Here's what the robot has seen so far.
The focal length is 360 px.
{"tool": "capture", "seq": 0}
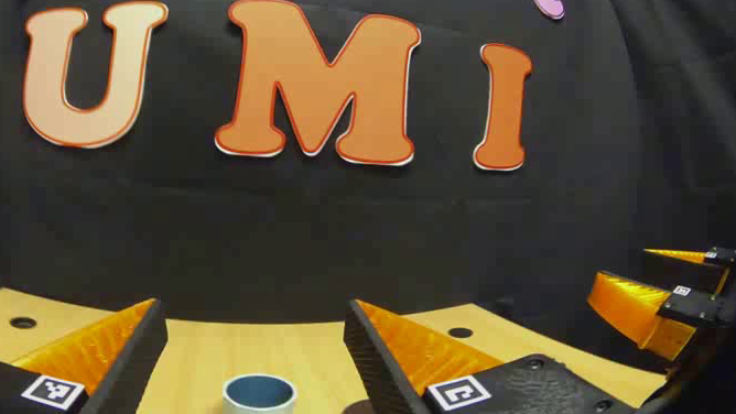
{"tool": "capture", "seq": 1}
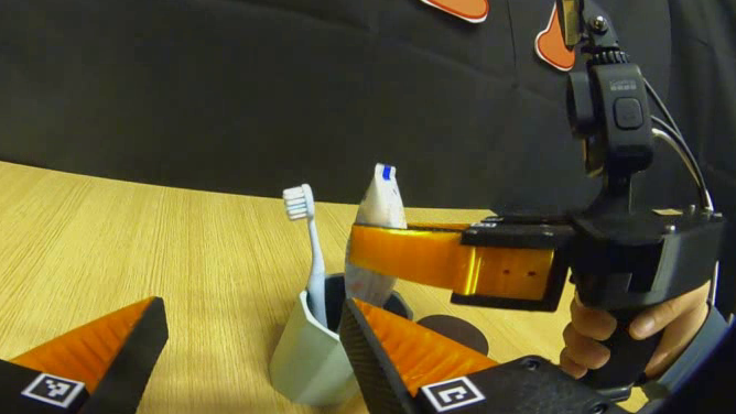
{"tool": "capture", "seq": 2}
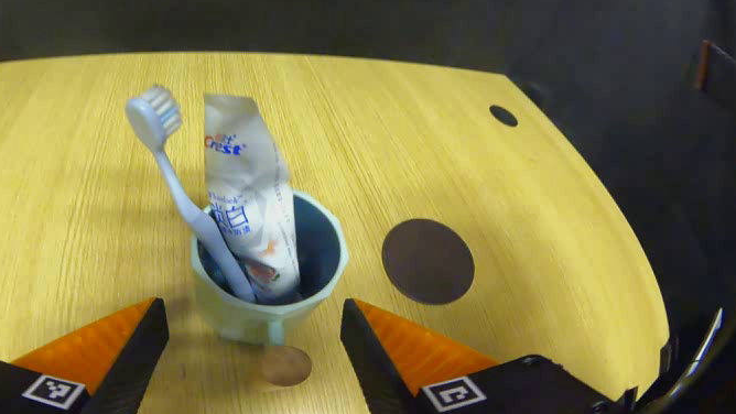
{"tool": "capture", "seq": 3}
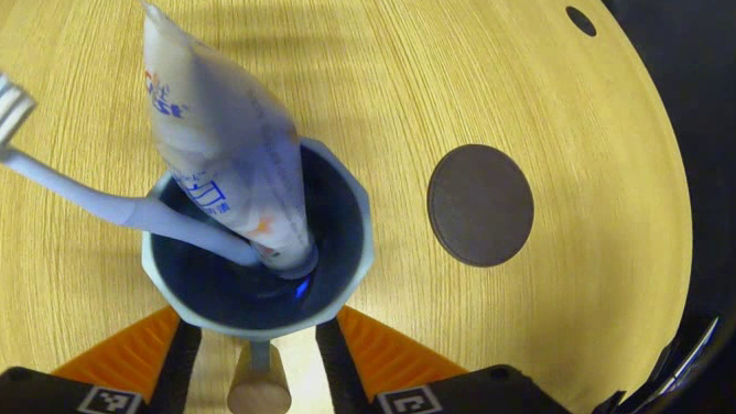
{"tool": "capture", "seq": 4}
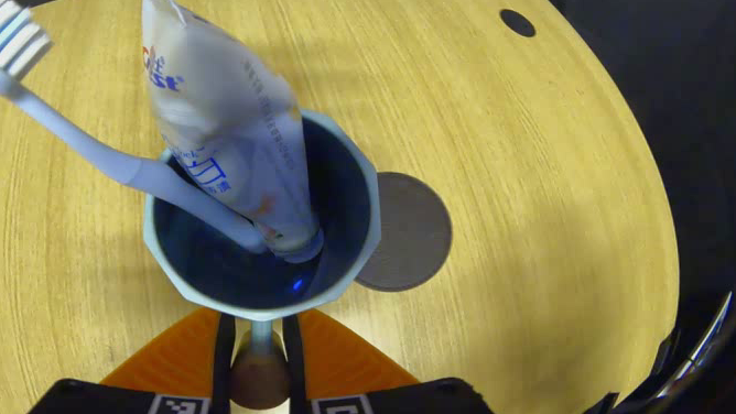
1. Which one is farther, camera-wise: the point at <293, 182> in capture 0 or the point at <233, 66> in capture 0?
the point at <293, 182> in capture 0
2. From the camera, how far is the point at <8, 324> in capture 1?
16.8 cm
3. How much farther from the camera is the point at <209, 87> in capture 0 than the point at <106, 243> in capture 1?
24.0 cm
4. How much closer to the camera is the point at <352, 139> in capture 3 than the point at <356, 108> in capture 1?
26.9 cm
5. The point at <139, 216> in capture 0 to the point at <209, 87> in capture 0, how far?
32.5 cm
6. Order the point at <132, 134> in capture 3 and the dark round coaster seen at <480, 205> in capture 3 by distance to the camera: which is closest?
the point at <132, 134> in capture 3
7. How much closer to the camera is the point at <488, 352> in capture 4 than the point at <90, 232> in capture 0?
28.9 cm
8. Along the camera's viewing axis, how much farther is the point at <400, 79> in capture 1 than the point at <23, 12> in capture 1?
31.0 cm
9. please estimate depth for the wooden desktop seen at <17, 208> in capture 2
20.5 cm
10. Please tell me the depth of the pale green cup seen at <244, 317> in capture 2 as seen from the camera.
17.5 cm
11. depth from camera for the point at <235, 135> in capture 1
48.9 cm
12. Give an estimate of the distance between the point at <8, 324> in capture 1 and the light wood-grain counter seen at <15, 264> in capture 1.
9.7 cm
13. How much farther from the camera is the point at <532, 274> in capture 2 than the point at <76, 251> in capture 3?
18.8 cm
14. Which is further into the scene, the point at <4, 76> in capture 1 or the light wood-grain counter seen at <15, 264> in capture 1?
the point at <4, 76> in capture 1
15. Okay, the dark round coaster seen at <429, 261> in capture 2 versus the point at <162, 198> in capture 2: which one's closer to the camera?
the point at <162, 198> in capture 2
